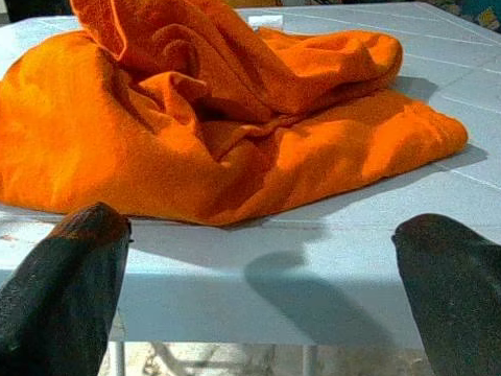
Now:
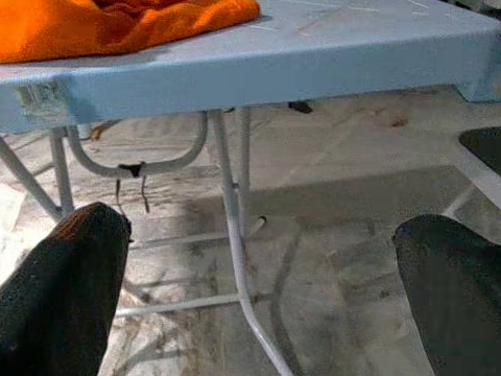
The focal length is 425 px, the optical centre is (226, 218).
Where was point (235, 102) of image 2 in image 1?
hidden
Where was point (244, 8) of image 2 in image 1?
[446, 139]
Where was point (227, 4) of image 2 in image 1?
[415, 128]
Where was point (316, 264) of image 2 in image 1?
[393, 368]
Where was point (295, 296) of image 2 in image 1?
out of view
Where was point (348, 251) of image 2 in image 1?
hidden
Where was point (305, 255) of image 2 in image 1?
[379, 353]
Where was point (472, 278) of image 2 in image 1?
on the gripper
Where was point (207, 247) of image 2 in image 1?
hidden
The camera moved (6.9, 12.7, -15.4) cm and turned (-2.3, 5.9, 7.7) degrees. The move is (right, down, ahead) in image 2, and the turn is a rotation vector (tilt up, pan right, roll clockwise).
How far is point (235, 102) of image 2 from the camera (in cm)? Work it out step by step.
Same point in image 1: hidden, so can't triangulate
Estimated depth ≈ 34.2 cm
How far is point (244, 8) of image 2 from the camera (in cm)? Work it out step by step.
Same point in image 1: (446, 139)
Lens distortion: small
With the camera's turn undone = (446, 139) rotated by (2.3, -5.9, -7.7) degrees = (382, 100)
Shift in x = 382 - 244 = 138 px
Pixels from centre = 382 - 226 = 156 px
Depth = (focal length × move right - pixels from centre × move ahead) / shift = (425 × 6.9 - 156 × (-15.4)) / 138 = (2932.5 - (-2402.4)) / 138 = 5334.9 / 138 = 38.7 cm
